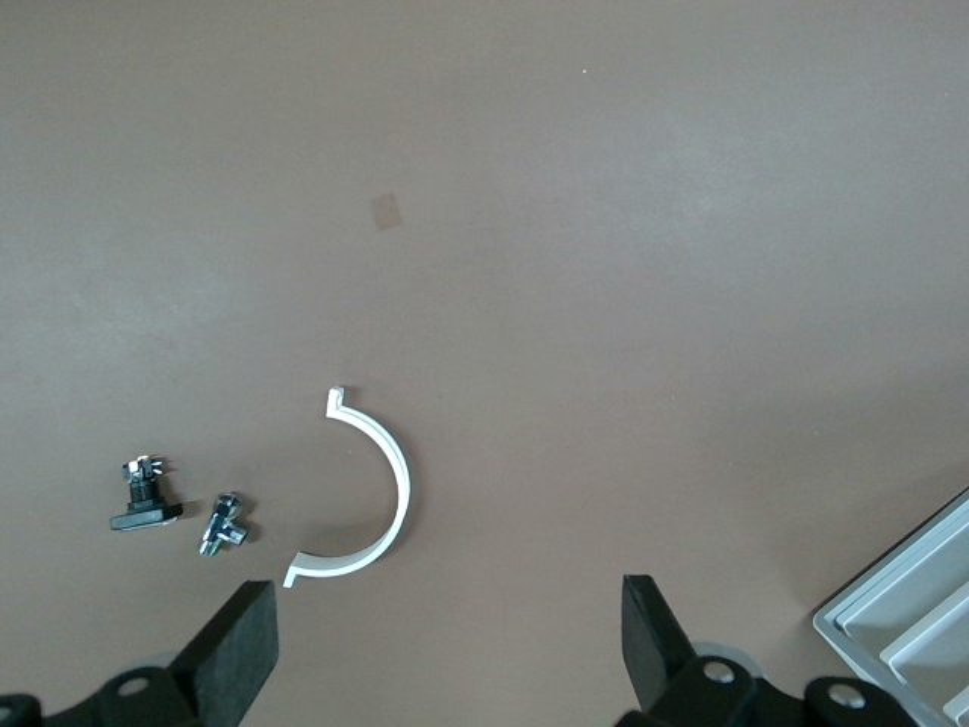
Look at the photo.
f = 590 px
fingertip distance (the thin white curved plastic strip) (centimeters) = 43
